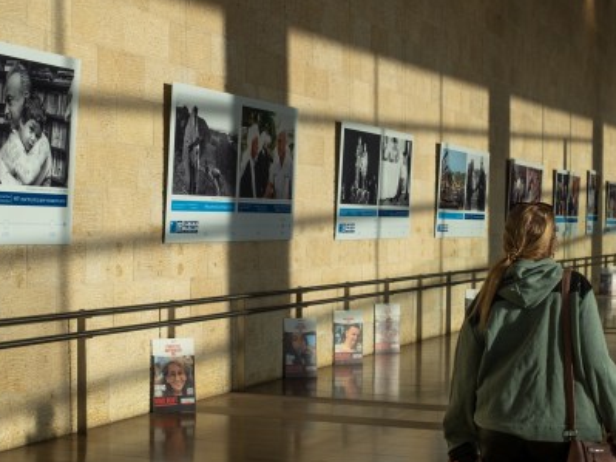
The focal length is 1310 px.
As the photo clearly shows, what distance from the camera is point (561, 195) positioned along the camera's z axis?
1130 inches

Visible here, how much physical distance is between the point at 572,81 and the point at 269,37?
16.5 m

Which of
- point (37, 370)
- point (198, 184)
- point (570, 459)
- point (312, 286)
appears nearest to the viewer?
point (570, 459)

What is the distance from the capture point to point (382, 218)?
1830 centimetres

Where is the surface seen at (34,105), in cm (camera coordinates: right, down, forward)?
(-216, -99, 1030)

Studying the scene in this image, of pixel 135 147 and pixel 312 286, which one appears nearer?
pixel 135 147

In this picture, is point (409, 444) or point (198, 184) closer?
point (409, 444)

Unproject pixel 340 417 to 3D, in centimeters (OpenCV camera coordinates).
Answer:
(30, 170, 1190)

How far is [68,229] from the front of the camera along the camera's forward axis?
35.5ft

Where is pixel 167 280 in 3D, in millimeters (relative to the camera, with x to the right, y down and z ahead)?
(-1349, 474, 12522)

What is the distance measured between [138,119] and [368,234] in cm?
639

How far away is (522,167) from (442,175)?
472cm

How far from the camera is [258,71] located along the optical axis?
14326 mm

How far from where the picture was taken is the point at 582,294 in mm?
4927

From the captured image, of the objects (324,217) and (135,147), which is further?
(324,217)

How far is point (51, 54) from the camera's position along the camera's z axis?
10.5 meters

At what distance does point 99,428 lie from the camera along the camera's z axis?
1117 cm

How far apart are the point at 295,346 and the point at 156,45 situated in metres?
4.08

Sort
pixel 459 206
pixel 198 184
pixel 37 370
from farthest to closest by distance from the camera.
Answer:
pixel 459 206 > pixel 198 184 > pixel 37 370

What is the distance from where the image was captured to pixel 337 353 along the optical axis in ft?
53.2

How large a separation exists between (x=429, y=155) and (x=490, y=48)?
3.81m

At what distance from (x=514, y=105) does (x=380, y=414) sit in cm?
1382

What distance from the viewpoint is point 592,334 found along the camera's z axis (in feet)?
16.1
